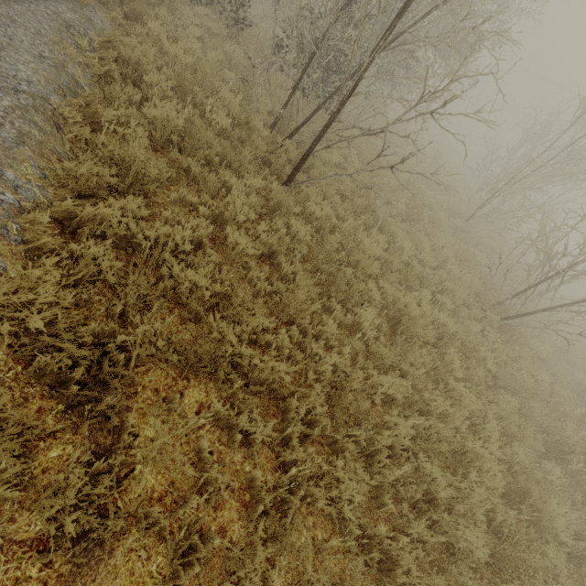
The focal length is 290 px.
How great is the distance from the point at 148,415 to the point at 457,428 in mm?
4883

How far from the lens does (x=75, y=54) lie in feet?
14.1

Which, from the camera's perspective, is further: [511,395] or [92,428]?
[511,395]

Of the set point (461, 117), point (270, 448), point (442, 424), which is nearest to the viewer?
point (270, 448)

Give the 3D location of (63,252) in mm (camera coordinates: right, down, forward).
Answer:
(-2180, -387, 2785)

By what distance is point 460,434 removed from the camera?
4.88 meters

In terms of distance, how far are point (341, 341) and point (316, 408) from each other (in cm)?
164

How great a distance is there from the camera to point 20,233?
274 cm

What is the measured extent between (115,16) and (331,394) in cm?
839

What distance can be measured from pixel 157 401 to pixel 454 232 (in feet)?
45.4

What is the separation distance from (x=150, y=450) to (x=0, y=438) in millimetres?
998

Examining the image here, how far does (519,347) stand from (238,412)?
929cm

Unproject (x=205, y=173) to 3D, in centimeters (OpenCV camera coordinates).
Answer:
(-141, -192, 472)

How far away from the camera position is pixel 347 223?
22.9ft

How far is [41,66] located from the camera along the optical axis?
12.4 feet

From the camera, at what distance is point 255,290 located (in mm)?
4320

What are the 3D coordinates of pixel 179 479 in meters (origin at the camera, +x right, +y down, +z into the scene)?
(-1.02, 1.69, 2.65)

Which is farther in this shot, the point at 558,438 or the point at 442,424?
the point at 558,438

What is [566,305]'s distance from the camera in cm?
771

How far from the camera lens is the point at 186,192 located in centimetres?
444

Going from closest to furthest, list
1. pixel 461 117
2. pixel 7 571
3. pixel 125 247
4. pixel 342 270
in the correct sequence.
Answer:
pixel 7 571 < pixel 125 247 < pixel 342 270 < pixel 461 117

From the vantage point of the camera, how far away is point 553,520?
4707mm
